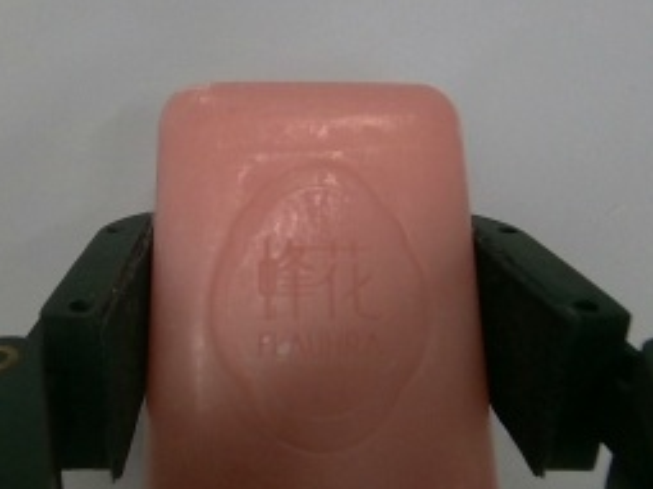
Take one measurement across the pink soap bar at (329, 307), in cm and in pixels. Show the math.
Real size ≈ 4.8 cm
Endpoints: (152, 307), (475, 307)
Size in the image = 475 - 152 = 323 px
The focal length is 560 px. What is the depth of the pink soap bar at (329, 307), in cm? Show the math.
Depth = focal length · real size / size in the image = 560 · 4.8 / 323 = 8.3 cm
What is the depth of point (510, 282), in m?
0.078
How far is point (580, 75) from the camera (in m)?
0.125
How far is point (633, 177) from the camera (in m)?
0.119
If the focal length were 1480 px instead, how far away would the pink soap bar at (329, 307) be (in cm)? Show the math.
Depth = focal length · real size / size in the image = 1480 · 4.8 / 323 = 22.0 cm
